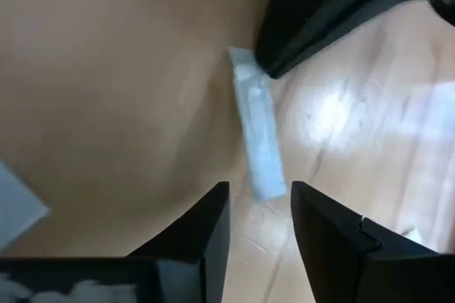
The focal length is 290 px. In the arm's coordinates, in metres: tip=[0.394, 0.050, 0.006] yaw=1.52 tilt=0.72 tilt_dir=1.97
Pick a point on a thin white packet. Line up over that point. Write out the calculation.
Thin white packet: pixel (250, 77)
Spot straight below the gripper: (237, 189)
Offset right in the picture ≈ 0.006 m
Offset up in the picture ≈ 0.047 m
Picture right, in the arm's axes = (cos(yaw), sin(yaw)) = (cos(1.52), sin(1.52)) = (0.051, 0.999)
Picture up, in the arm's axes = (-sin(yaw), cos(yaw)) = (-0.999, 0.051)
Move = offset right × picture right + offset up × picture up = 0.006 × (0.051, 0.999) + 0.047 × (-0.999, 0.051) = (-0.047, 0.008) m
New position = tip + move = (0.394, 0.050) + (-0.047, 0.008) = (0.347, 0.058) m
Length of the move = √((-0.047)² + 0.008²) = 0.048 m
Lined up to begin with (within 0.02 m)? 0.048 ≥ 0.02, so no
